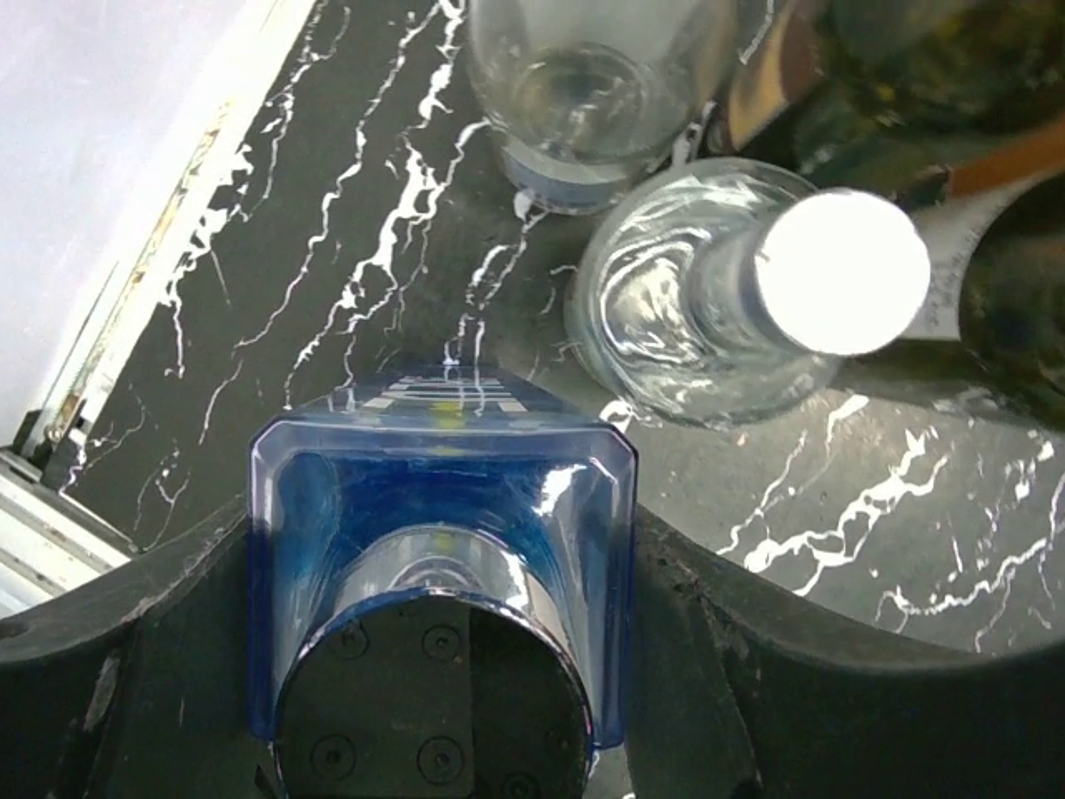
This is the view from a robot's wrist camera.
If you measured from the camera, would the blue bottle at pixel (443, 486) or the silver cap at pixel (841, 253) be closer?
The blue bottle.
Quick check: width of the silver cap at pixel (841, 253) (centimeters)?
3.2 cm.
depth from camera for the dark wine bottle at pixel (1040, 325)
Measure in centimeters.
18.1 cm.
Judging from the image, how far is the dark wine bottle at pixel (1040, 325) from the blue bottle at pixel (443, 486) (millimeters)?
170 mm.
